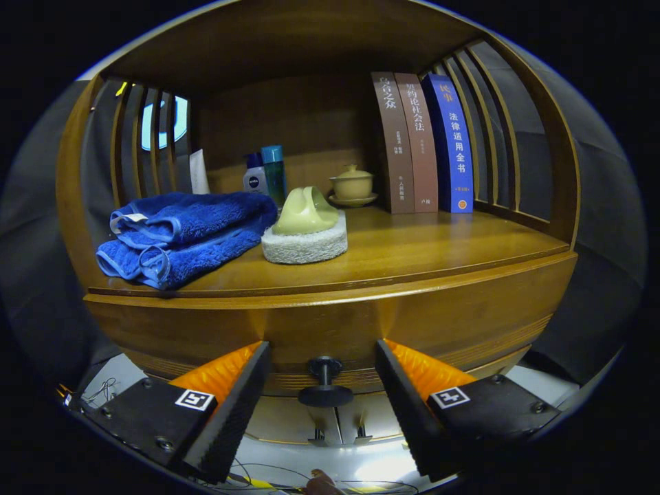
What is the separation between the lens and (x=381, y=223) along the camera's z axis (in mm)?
265

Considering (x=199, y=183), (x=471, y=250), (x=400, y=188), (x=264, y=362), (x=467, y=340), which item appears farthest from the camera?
(x=199, y=183)

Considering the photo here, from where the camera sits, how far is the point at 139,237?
0.16 metres

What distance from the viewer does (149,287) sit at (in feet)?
0.45

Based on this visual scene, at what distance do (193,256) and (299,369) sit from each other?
4.90 inches

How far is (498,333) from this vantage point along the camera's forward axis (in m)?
0.13

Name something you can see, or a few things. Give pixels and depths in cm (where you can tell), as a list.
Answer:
- lidded cup [351,186]: 35.8 cm
- round sponge [305,236]: 16.6 cm
- tabletop [429,248]: 17.2 cm
- folded towel [181,234]: 15.2 cm
- drawer knob [324,379]

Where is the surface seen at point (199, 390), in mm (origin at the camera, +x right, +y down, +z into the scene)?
(-58, 73, 67)

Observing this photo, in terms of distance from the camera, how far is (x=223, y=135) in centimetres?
39.6

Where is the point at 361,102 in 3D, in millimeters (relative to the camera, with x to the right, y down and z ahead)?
(70, -356, 382)

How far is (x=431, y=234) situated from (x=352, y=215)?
0.453ft

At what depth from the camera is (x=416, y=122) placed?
0.26 meters

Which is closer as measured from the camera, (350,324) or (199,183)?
(350,324)

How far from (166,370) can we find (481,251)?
12.16 inches

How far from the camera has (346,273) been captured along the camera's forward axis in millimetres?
146

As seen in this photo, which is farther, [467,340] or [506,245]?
[506,245]

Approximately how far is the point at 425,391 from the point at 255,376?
0.277ft

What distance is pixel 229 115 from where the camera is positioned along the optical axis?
1.240 feet
